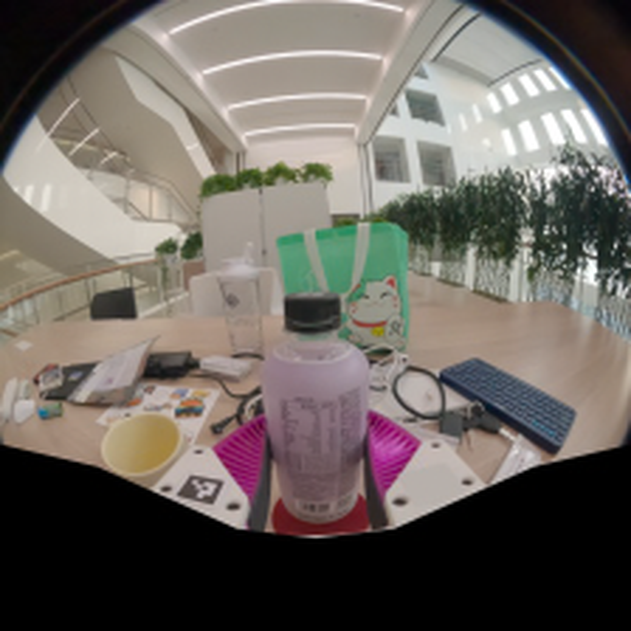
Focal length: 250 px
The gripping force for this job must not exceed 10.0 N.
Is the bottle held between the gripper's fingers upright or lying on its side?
It is upright.

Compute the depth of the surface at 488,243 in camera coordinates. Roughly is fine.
About 235 cm

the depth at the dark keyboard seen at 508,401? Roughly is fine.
About 26 cm

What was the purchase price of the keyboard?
The photo cannot show its price.

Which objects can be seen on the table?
The table holds a bottle with a black cap, a green bag with a cat design, a dark blue keyboard, a yellow cup or bowl, a clear container, cables and papers.

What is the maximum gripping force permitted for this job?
The maximum permitted gripping force is 10.0 N.

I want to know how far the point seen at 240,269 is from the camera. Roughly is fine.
About 47 cm

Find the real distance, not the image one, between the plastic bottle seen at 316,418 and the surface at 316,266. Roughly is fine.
About 38 cm

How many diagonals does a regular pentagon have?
Five diagonals.

